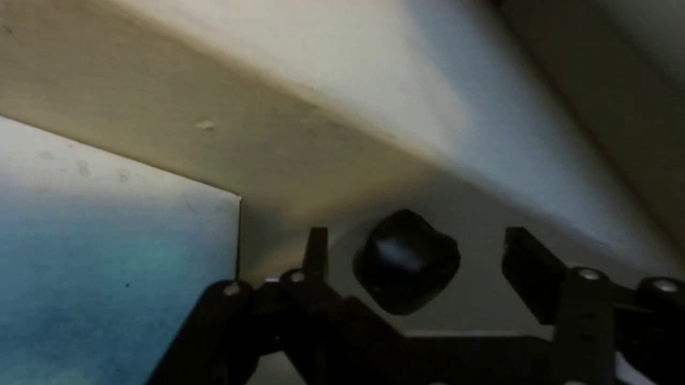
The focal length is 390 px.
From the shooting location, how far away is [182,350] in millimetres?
90

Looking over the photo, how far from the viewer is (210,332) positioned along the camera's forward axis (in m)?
0.10

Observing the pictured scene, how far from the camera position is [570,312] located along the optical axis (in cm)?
9.6

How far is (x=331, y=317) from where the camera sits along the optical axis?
0.307 feet

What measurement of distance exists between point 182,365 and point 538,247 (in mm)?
119

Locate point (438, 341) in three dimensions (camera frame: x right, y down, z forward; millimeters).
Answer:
(22, 35, 95)

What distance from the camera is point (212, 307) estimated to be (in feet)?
0.34

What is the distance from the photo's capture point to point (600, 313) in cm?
9.4

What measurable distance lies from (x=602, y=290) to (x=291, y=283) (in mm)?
89

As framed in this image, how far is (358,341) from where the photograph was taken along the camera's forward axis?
3.38 inches

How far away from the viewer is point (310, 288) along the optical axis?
4.54 inches

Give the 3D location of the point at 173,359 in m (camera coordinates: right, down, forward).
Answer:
(-0.038, 0.036, 0.087)

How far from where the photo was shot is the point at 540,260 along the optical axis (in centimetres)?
13.4

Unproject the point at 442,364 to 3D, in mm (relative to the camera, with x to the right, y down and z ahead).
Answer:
(20, 35, 82)
